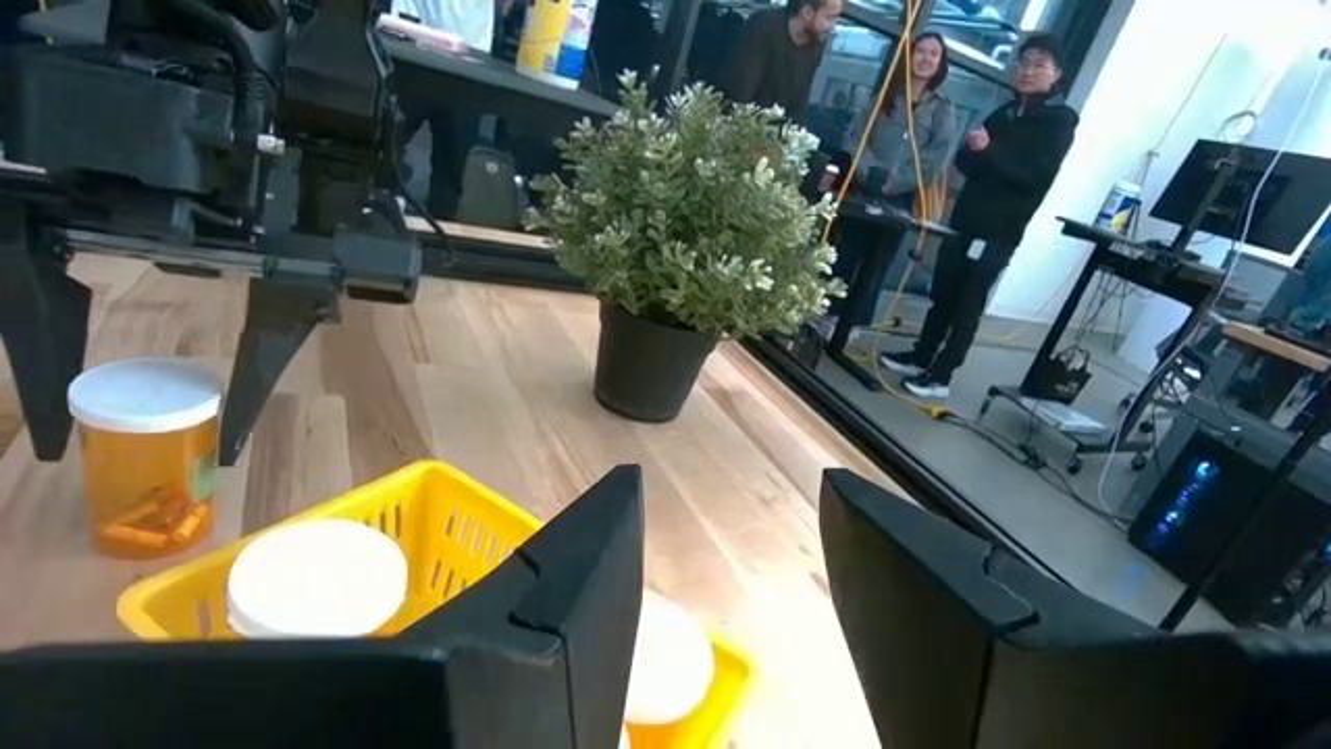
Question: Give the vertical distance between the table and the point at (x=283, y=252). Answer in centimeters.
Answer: 11.6 cm.

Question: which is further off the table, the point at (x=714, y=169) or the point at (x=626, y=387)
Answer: The point at (x=714, y=169).

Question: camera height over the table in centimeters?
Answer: 22.4 cm.

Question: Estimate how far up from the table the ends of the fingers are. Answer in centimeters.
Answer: 16.7 cm.

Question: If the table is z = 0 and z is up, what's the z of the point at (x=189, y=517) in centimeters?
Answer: 1.6 cm.

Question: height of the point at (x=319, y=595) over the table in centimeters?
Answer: 7.3 cm.

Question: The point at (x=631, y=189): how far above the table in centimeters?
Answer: 15.5 cm.

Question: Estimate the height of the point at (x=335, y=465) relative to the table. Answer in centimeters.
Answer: 0.0 cm.

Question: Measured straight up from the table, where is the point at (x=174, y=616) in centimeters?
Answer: 5.2 cm.

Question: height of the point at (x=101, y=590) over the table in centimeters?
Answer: 0.0 cm.

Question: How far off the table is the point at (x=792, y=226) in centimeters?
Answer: 16.1 cm.

